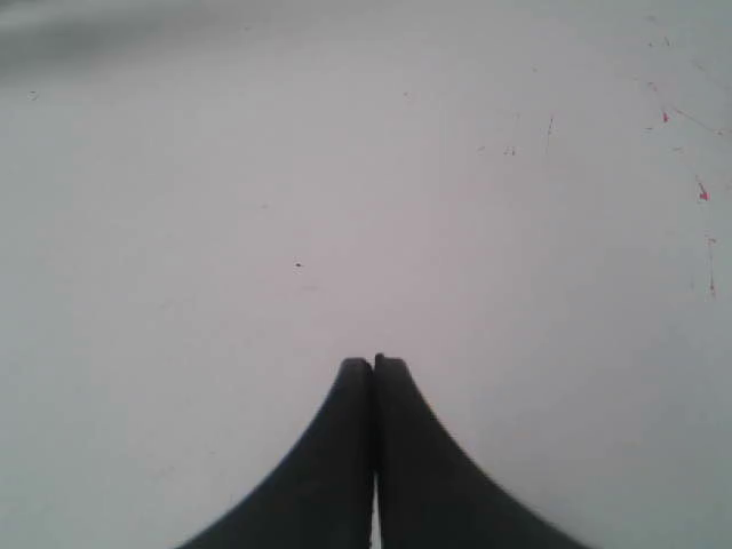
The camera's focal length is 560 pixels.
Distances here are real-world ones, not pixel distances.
[request] Straight-line distance, point (209, 68) to point (183, 392)?
[reply] It comes to 26.9cm.
[request] Going by depth from the camera, is point (118, 498) the nearer one relative to point (598, 263)? (Y/N)
[reply] Y
[request] distance from camera to point (470, 491)?
[reply] I'd estimate 7.1cm.
